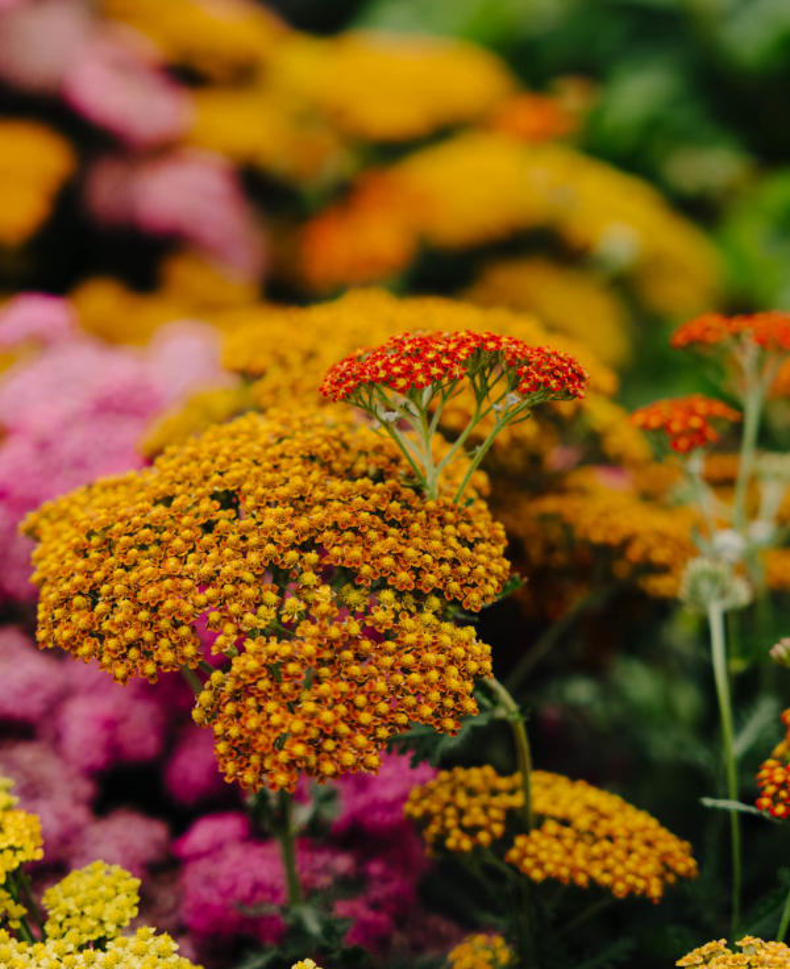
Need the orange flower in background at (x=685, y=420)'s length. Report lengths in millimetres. ~23 millimetres
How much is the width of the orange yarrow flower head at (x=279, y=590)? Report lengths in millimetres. ~79 millimetres
